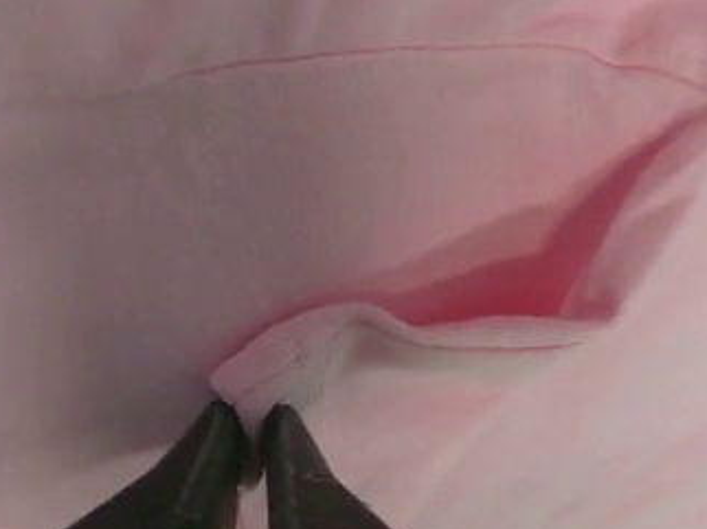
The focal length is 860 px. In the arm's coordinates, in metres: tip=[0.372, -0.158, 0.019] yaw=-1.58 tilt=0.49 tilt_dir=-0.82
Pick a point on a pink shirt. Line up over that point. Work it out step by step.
Pink shirt: at (312, 336)
Spot straight below the gripper: (241, 400)
Offset right in the image ≈ 0.011 m
Offset up in the image ≈ 0.015 m
Image right, in the arm's axes = (cos(yaw), sin(yaw)) = (cos(-1.58), sin(-1.58)) = (-0.009, -1.000)
Image up, in the arm's axes = (-sin(yaw), cos(yaw)) = (1.000, -0.009)
Move = offset right × image right + offset up × image up = 0.011 × (-0.009, -1.000) + 0.015 × (1.000, -0.009) = (0.015, -0.011) m
Target = tip + move = (0.372, -0.158) + (0.015, -0.011) = (0.387, -0.169) m
Distance to move = √(0.015² + (-0.011)²) = 0.019 m
Lined up before moving (within 0.02 m)? 0.019 < 0.02, so yes
